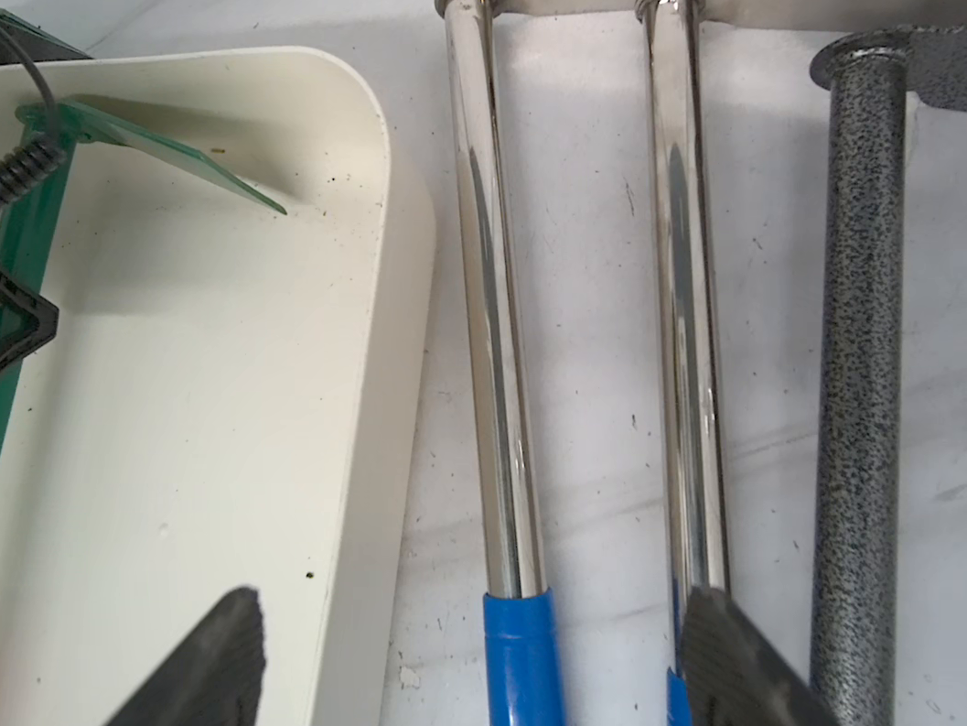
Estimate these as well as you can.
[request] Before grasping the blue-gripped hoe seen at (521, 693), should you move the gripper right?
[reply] yes
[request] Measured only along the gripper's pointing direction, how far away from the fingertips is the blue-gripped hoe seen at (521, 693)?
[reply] 0.066 m
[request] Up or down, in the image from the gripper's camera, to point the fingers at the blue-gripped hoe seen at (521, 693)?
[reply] down
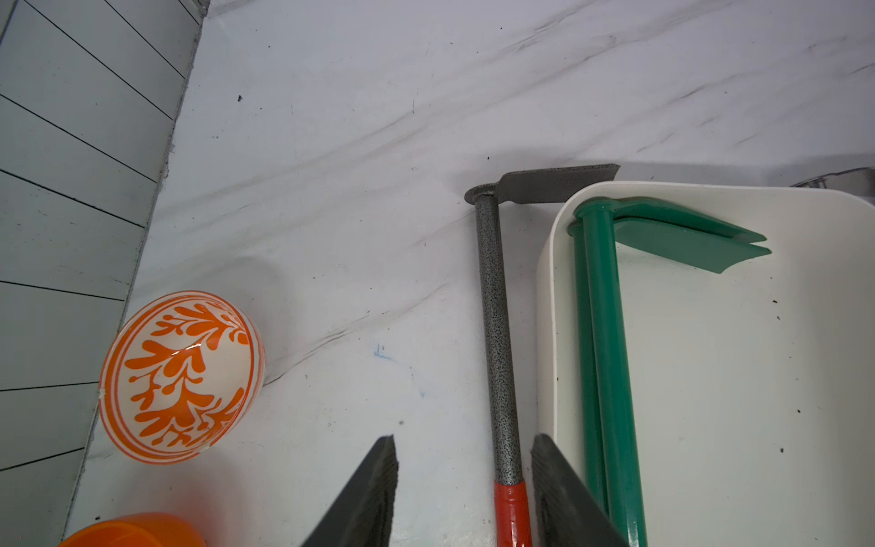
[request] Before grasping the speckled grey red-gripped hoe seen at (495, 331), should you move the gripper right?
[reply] yes
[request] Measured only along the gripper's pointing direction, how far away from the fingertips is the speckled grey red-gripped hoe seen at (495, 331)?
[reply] 0.148 m
